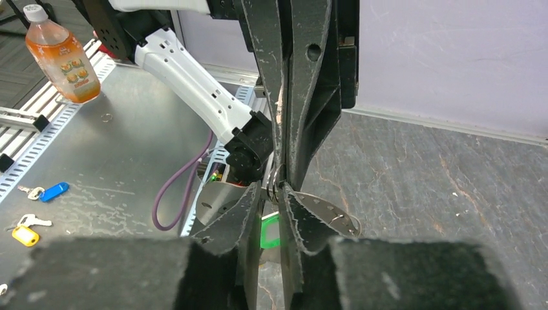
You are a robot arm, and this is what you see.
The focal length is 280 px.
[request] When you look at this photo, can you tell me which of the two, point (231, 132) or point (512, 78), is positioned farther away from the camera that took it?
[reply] Point (512, 78), by depth.
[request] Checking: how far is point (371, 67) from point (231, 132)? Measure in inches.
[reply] roughly 17 inches
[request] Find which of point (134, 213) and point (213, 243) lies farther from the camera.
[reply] I think point (134, 213).
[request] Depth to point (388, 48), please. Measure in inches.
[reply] 25 inches or so.
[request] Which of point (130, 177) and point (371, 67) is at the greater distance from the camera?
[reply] Point (371, 67), it's more distant.
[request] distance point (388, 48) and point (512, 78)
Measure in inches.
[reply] 11 inches
